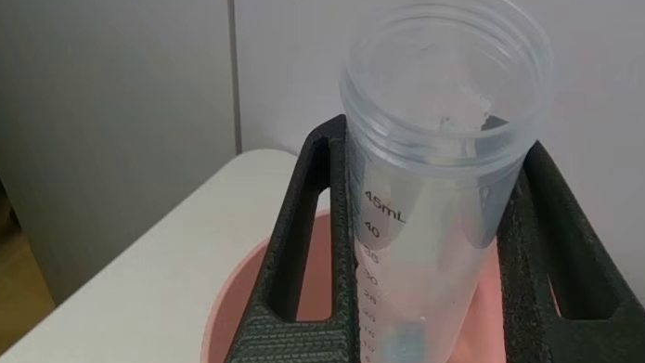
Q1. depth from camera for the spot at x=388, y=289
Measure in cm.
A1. About 13 centimetres.

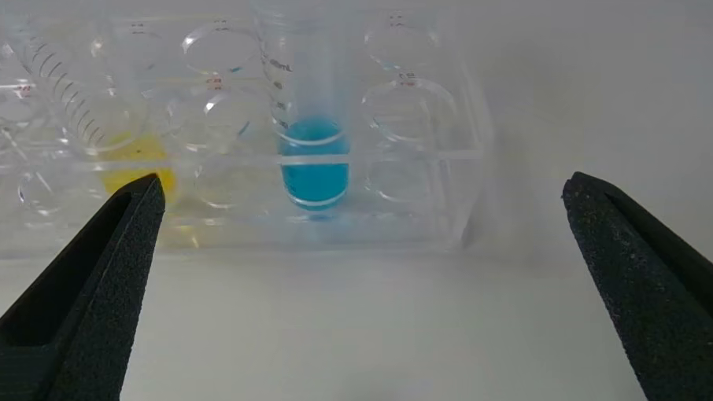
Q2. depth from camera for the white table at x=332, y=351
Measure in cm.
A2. About 21 centimetres.

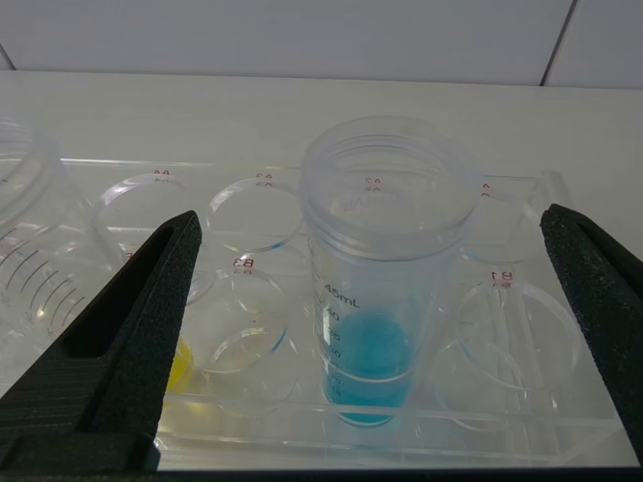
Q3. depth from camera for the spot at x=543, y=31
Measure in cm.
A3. About 29 centimetres.

